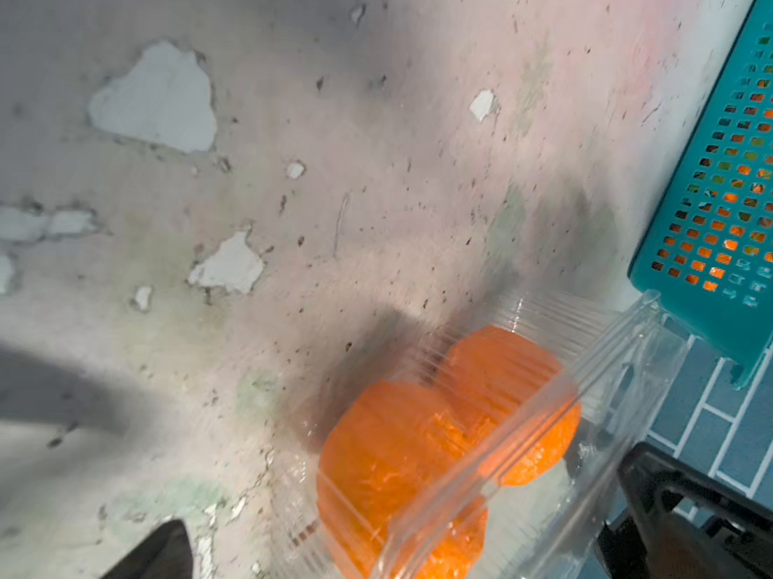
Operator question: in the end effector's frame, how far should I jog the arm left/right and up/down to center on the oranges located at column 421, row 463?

left: 1 millimeter and down: 30 millimeters

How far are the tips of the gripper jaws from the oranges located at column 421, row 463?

48 millimeters

